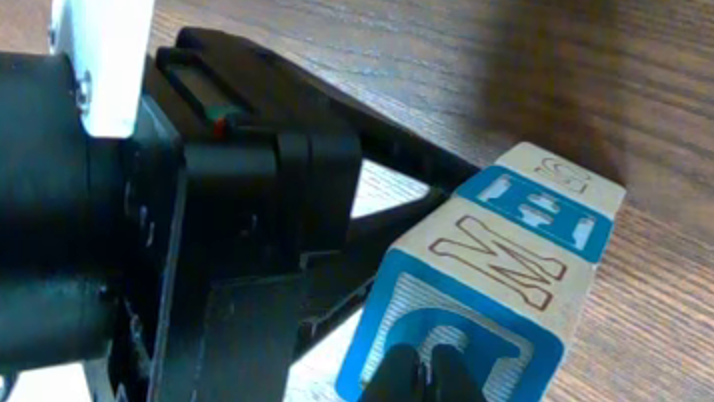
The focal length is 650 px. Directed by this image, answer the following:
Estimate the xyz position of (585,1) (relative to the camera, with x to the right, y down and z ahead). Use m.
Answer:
(0.061, -0.053, 0.165)

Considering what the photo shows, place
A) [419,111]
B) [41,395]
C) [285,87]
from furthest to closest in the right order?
[41,395]
[419,111]
[285,87]

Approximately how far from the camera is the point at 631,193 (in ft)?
0.54

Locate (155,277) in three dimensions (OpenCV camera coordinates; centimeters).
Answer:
(-2.7, 1.0, 9.3)

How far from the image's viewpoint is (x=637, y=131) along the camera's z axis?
16.2 centimetres

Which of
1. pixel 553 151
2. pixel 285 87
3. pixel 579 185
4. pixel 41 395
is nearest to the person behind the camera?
pixel 285 87

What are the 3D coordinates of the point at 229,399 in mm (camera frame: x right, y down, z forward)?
(-19, 29, 101)

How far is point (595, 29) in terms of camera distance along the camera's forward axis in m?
0.16

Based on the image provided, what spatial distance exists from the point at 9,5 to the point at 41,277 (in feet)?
0.99

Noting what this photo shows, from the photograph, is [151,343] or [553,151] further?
[553,151]

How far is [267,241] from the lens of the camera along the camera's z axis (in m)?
0.09

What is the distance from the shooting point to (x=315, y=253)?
10.2 centimetres

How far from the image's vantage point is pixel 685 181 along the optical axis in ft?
0.51

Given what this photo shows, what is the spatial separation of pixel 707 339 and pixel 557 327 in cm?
8.5

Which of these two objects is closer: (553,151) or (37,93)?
(37,93)

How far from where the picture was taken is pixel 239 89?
0.11 metres

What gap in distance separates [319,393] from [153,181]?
170mm

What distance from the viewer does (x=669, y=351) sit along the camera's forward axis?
0.17 meters

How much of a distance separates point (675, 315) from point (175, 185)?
135 millimetres

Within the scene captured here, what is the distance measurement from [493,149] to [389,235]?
0.04 metres

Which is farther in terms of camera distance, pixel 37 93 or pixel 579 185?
pixel 579 185

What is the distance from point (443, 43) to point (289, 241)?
0.386ft

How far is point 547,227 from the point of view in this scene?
5.05 inches
